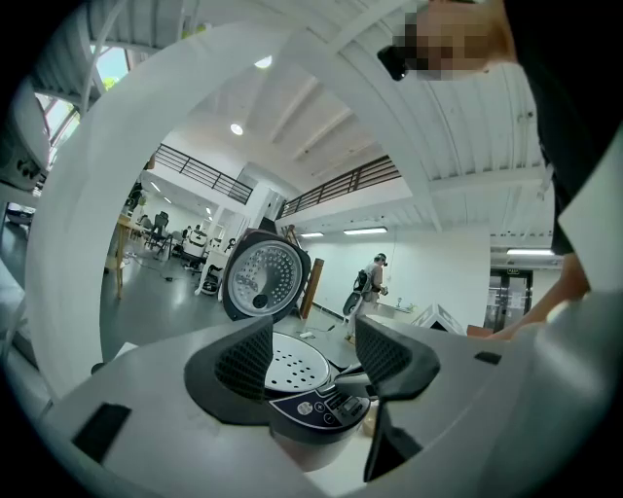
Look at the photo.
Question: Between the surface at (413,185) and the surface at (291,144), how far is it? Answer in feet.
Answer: 20.7 feet

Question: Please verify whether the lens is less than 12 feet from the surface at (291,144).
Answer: no

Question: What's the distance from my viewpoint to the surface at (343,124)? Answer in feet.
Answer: 14.2 feet

